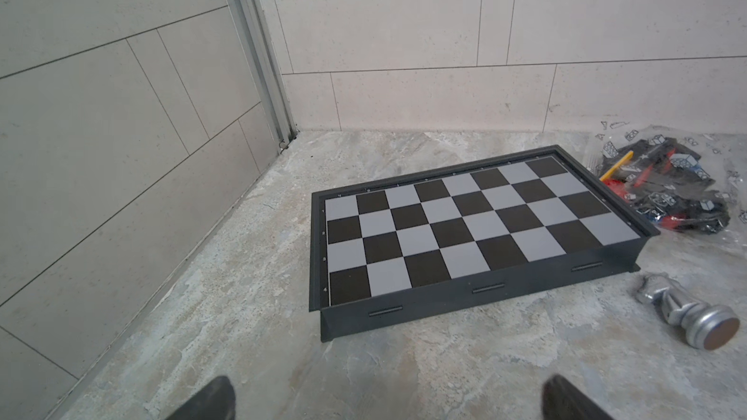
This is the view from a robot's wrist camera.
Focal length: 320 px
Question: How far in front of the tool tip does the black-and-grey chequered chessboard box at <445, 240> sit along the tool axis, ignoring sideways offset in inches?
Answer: 5.7

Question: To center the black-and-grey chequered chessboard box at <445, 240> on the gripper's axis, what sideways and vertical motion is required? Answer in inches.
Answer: 1.8 right, 1.6 down

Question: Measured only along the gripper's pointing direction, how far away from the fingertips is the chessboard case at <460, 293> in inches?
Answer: 4.5

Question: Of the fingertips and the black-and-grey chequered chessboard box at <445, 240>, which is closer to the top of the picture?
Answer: the black-and-grey chequered chessboard box at <445, 240>

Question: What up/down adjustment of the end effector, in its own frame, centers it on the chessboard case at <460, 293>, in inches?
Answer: 2.5 down

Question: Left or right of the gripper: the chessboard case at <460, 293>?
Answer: right

